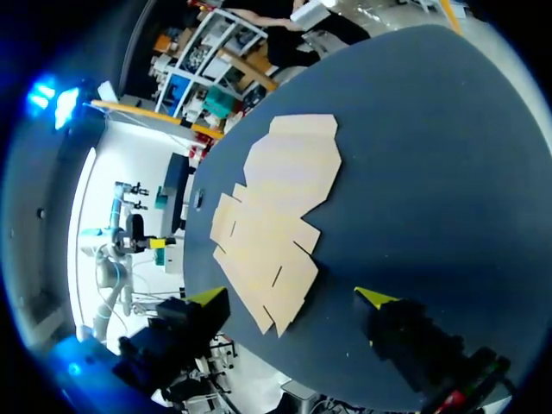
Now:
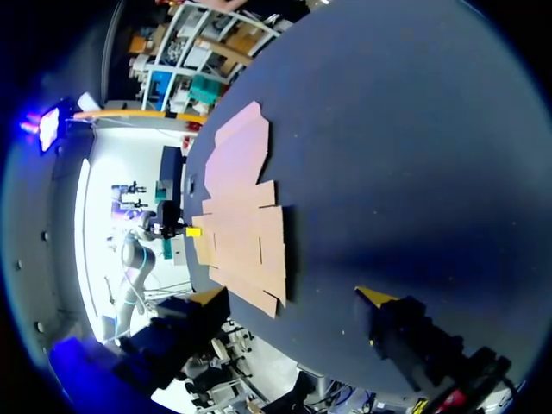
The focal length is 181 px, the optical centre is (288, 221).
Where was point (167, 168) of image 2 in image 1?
[173, 175]
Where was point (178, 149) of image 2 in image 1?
[186, 158]
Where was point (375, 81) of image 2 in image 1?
[399, 137]
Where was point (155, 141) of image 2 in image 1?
[164, 145]
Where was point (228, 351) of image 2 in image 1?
[210, 365]
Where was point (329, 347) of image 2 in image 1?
[331, 367]
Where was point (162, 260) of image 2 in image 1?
[153, 266]
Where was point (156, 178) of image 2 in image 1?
[160, 183]
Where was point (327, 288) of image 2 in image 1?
[336, 315]
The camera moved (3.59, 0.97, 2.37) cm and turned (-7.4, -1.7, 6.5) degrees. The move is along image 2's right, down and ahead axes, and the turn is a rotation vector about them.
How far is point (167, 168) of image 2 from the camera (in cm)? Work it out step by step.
In image 1: (173, 175)
Lens distortion: too large to triangulate
Depth by eye ≈ 122.0 cm
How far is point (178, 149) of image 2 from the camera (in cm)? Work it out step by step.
In image 1: (186, 158)
Lens distortion: too large to triangulate
Depth by eye ≈ 129.3 cm
